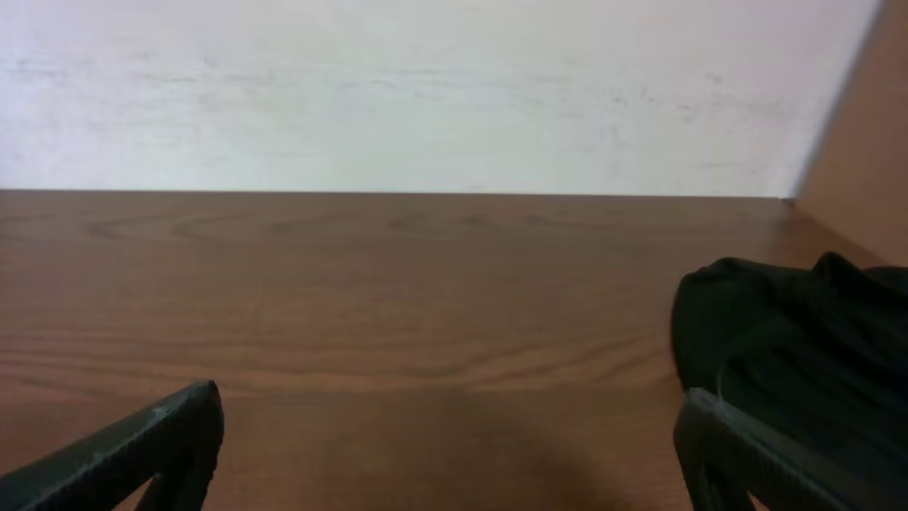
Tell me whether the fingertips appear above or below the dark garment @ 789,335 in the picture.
Below
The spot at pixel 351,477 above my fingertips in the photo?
No
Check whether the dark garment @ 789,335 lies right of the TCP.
Yes
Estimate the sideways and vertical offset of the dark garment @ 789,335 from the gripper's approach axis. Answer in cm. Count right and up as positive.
24.3, -11.9
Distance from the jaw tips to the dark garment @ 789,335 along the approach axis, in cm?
20.4
